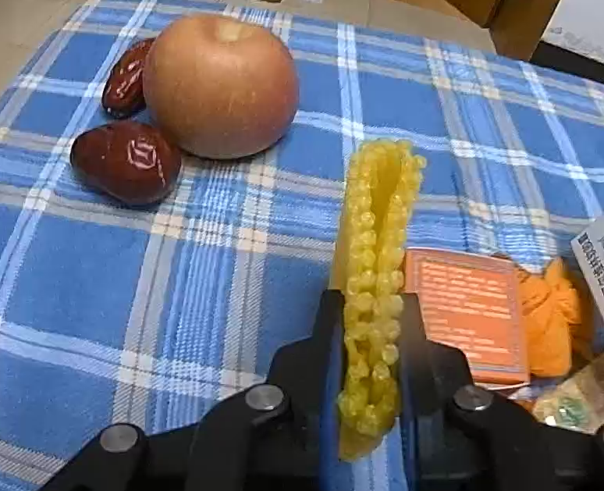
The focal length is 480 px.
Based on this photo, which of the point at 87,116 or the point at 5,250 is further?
the point at 87,116

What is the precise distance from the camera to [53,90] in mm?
247

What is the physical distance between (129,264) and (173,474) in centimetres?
13.8

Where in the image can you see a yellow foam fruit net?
(378, 228)

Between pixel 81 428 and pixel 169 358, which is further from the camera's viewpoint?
pixel 169 358

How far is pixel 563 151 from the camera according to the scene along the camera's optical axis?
284mm

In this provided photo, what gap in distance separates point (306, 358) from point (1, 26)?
160.3 centimetres

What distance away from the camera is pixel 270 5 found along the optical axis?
56.51 inches

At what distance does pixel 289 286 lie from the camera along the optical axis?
0.658ft

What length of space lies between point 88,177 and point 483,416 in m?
0.189

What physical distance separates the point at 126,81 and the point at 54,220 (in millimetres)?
84

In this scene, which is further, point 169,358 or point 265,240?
point 265,240

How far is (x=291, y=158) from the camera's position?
24.3 cm

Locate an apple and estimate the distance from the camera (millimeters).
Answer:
(222, 87), 195 millimeters

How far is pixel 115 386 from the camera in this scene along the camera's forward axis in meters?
0.164

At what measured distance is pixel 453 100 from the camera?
296mm

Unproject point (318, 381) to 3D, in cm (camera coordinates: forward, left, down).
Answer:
(8.6, -0.3, 2.5)

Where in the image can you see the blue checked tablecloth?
(70, 306)

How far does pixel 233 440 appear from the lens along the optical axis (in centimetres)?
7.0

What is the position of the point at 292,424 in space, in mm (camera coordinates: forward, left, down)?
(78, 2, 31)
